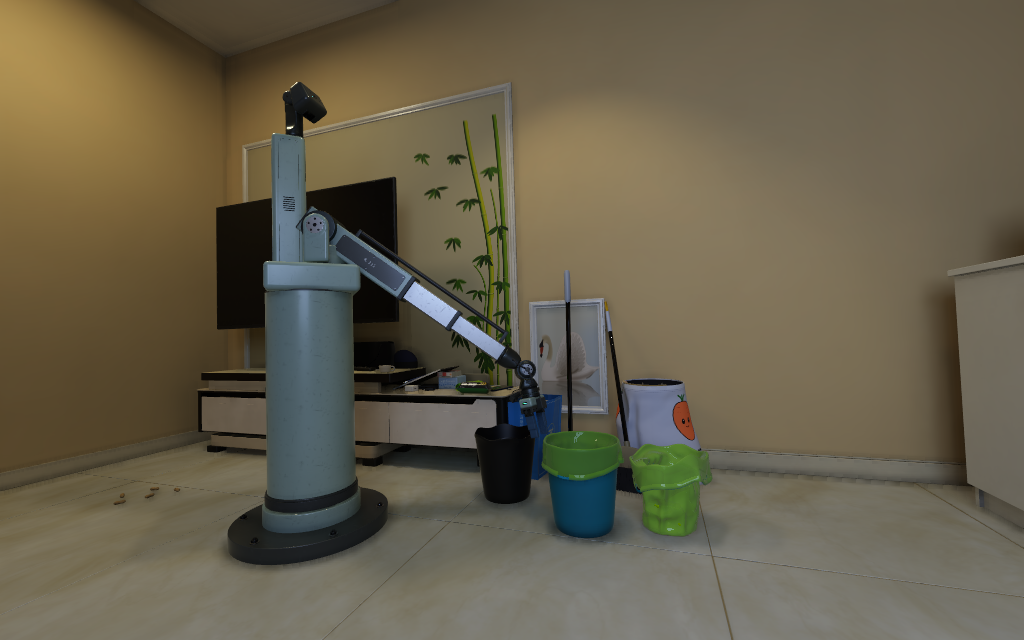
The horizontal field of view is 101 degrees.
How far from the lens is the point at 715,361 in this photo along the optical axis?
6.195ft

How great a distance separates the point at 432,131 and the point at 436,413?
1561 millimetres

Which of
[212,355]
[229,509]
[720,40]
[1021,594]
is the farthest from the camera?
[212,355]

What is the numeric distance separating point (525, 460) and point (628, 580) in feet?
1.89

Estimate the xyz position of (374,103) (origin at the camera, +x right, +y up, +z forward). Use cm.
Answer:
(-82.0, 129.2, 251.9)

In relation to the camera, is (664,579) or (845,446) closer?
(664,579)

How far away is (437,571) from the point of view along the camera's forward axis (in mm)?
1122

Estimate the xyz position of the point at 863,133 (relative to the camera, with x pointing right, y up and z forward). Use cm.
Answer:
(143.8, 76.3, 172.7)

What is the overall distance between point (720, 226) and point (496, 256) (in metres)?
1.08

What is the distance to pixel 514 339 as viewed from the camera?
7.163 ft

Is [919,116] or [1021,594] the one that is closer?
[1021,594]

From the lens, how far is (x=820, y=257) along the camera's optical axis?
176.6cm

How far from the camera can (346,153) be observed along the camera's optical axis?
8.453 ft

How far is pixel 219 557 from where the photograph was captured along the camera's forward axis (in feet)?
4.03

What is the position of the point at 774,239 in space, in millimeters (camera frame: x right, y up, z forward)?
(1133, 348, 1823)

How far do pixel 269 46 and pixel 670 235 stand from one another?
2872 mm

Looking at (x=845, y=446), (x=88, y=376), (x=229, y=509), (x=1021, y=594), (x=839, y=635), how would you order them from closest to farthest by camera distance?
(x=839, y=635)
(x=1021, y=594)
(x=229, y=509)
(x=845, y=446)
(x=88, y=376)

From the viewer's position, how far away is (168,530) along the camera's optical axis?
141.8cm

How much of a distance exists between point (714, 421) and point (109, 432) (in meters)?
3.06

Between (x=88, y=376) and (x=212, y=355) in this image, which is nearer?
(x=88, y=376)

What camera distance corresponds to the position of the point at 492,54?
89.57 inches

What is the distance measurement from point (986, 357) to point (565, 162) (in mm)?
1724

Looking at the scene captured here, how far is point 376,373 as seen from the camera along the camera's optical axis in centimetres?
205.6
